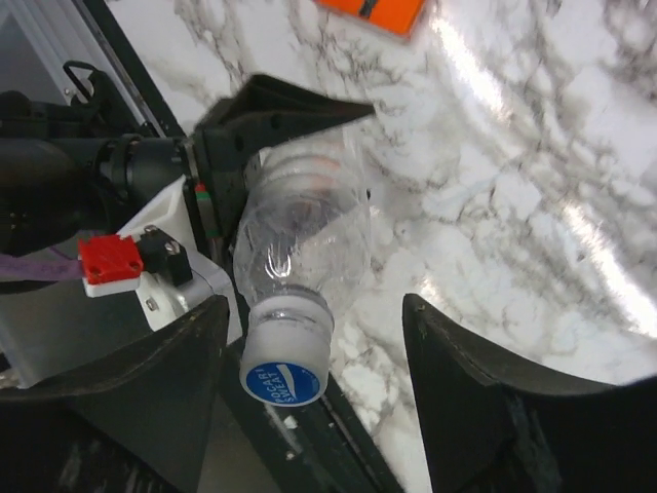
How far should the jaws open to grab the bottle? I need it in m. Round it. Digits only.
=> 0.06
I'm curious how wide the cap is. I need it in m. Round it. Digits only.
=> 0.03
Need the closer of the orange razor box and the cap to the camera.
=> cap
